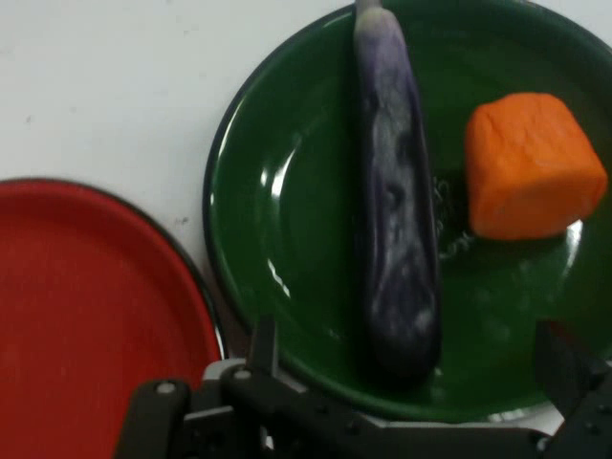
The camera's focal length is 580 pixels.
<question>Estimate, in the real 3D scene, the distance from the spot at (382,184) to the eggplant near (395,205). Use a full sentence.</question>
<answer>The spot at (382,184) and the eggplant near (395,205) are 1.2cm apart.</answer>
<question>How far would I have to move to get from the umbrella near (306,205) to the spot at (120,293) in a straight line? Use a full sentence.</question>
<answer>No umbrella in view, so I can't say.</answer>
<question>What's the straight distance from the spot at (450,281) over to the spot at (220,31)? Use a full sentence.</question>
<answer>The direct distance between the spot at (450,281) and the spot at (220,31) works out to 20.8cm.</answer>
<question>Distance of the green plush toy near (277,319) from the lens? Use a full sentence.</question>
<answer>I can't see the green plush toy here.</answer>
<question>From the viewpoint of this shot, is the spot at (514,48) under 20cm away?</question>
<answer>Nope</answer>
